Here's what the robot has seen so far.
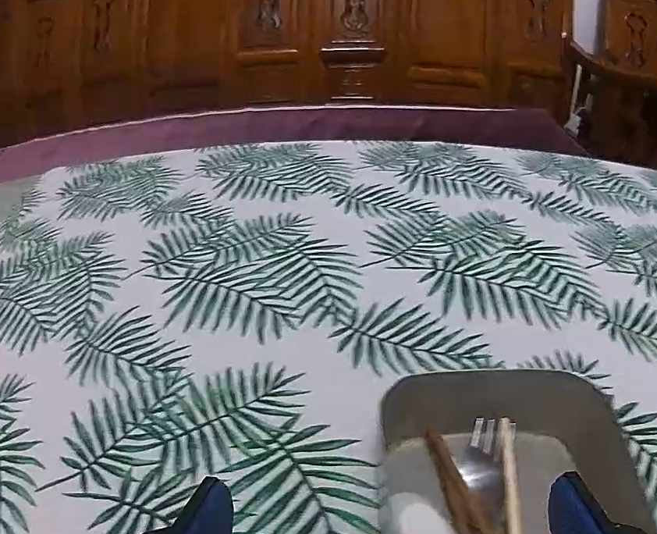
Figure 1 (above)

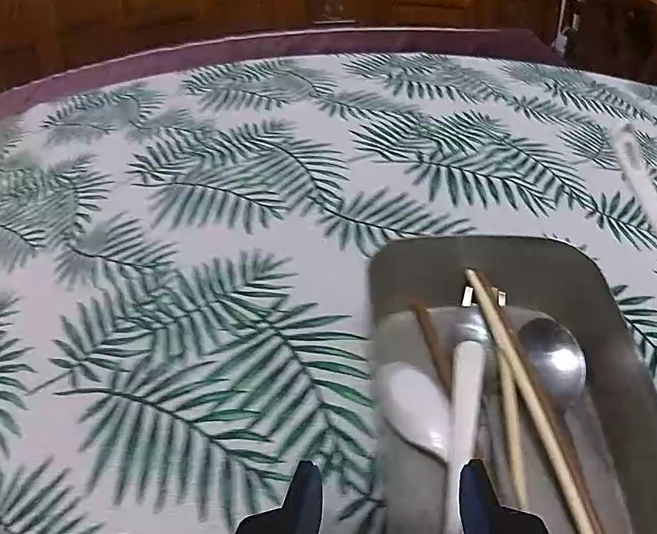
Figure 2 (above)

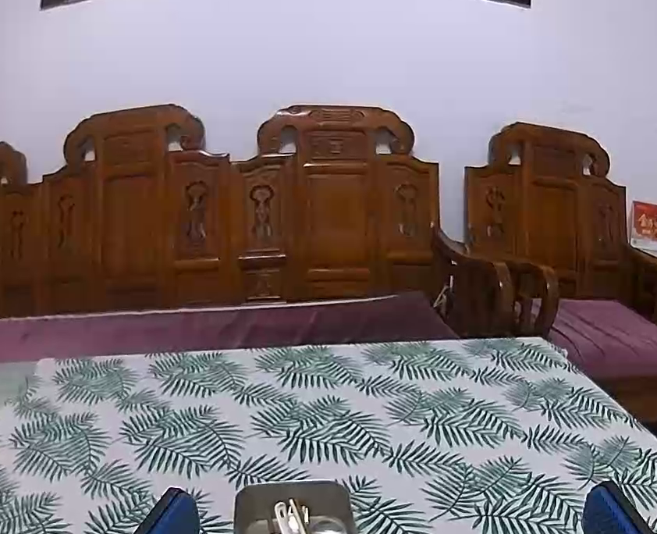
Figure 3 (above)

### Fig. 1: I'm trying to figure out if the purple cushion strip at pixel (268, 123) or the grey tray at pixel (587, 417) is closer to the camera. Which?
The grey tray is in front.

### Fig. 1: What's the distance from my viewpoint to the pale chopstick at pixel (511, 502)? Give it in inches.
Roughly 8.0 inches from the viewpoint.

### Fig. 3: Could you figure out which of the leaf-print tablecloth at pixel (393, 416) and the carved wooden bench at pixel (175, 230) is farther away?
The farther one is the carved wooden bench.

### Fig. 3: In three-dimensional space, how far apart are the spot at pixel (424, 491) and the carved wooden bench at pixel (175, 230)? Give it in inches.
The distance is about 50.0 inches.

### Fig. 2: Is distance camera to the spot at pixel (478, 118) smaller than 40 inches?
Yes.

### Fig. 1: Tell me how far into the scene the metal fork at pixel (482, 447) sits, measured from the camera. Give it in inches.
9.5 inches from the camera.

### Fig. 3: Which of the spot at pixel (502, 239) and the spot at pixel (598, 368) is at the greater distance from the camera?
My answer is the spot at pixel (502, 239).

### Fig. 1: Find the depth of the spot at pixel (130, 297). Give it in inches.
Close to 15.0 inches.

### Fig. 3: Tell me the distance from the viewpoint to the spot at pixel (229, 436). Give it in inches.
It's 26.0 inches away.

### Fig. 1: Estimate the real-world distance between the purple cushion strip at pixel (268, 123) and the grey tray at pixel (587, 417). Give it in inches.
Best guess: 39.0 inches.

